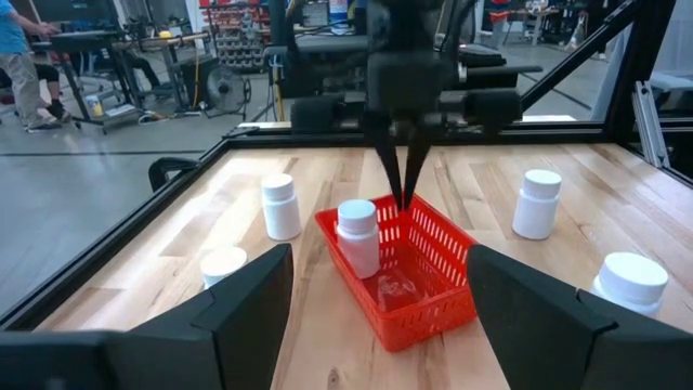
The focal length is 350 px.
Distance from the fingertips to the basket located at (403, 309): 14.2 centimeters.
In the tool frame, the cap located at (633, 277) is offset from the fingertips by 18.0 centimeters to the right, 7.4 centimeters down and 10.4 centimeters forward.
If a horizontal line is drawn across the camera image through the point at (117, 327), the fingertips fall above it.
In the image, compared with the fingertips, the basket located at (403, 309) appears lower.
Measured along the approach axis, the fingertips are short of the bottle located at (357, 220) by 19.1 centimeters.
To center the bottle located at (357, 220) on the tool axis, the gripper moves 0.4 centimeters to the left and 7.0 centimeters down.
